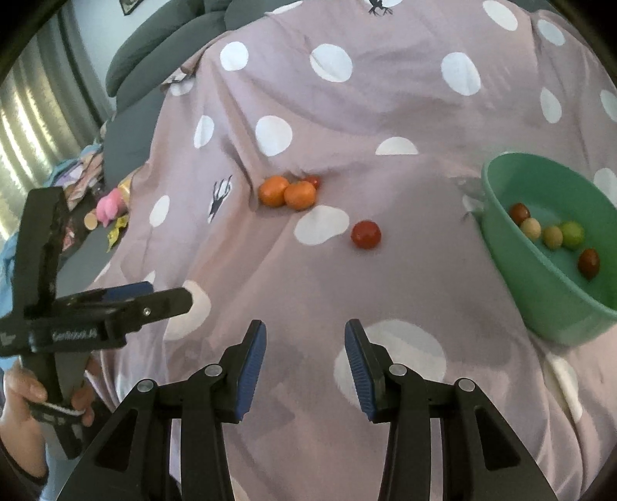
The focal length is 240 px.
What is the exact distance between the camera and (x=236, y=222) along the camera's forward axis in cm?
30.1

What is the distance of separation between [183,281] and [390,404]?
0.952ft

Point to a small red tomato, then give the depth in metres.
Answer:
(313,180), 0.321 metres

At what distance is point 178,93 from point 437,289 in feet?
2.012

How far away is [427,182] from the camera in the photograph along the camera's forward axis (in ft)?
0.797

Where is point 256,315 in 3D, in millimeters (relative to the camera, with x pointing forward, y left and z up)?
(192, 43, -44)

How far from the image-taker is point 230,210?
0.291 meters

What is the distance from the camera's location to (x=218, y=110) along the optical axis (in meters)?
0.338

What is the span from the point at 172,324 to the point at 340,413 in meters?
0.170

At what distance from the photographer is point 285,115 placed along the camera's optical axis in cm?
33.0

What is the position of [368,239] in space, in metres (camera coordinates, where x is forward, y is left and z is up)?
(0.221, -0.059, 0.023)

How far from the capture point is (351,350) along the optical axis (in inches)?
3.87

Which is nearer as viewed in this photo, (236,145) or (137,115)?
(236,145)

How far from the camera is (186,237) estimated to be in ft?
1.134

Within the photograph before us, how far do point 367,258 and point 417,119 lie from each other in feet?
0.815

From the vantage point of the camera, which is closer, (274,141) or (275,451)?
(275,451)

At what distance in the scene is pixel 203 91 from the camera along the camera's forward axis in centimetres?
35.2

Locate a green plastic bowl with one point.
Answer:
(548, 293)

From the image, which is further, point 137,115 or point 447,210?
point 137,115
